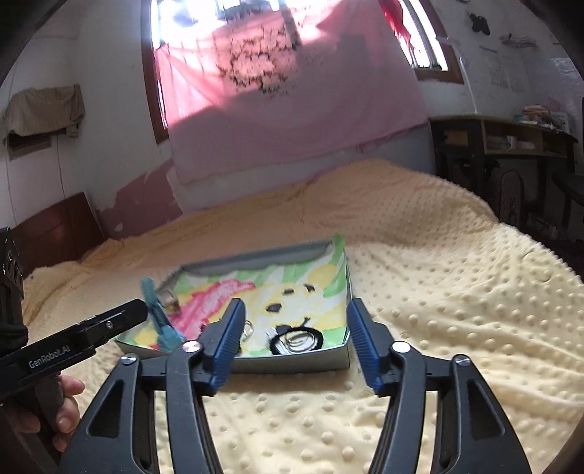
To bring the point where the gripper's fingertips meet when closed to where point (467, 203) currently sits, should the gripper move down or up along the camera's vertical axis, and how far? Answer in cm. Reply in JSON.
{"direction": "up", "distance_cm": 13.3}

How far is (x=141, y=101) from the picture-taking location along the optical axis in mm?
907

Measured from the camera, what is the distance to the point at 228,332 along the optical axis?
0.290 ft

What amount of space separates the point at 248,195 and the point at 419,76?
112.4 cm

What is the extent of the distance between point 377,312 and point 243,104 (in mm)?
1086

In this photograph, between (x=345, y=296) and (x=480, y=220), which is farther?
(x=480, y=220)

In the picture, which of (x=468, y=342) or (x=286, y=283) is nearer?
(x=468, y=342)

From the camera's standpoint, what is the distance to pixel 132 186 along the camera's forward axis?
115.6 centimetres

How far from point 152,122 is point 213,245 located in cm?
93.1

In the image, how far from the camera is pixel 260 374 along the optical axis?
19.7 centimetres

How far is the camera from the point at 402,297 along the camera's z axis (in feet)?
0.74

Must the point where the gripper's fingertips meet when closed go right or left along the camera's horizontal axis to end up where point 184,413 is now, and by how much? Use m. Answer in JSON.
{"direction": "left", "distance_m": 0.031}

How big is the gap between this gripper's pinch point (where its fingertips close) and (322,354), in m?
0.08

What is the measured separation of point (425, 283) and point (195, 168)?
3.857 ft

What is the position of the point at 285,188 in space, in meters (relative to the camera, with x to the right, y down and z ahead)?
(-0.041, -0.273, 1.039)

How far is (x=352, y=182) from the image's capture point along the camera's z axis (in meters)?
0.72

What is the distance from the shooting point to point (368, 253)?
364 millimetres

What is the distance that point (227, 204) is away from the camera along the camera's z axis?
108.9 centimetres

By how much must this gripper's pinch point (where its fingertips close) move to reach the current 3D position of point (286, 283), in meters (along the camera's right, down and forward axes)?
(-0.013, 0.023, 0.224)

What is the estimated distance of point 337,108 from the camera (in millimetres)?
878

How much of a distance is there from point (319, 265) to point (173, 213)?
3.832 feet

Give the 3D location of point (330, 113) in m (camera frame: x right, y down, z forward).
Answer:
(0.168, -0.611, 0.893)

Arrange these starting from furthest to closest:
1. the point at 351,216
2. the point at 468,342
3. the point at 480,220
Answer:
the point at 351,216 → the point at 480,220 → the point at 468,342

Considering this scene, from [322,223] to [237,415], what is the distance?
56.7cm

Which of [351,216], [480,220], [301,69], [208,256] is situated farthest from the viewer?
[301,69]

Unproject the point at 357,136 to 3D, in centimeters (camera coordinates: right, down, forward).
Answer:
(29.5, -50.6, 92.5)

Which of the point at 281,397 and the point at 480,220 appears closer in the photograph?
the point at 281,397
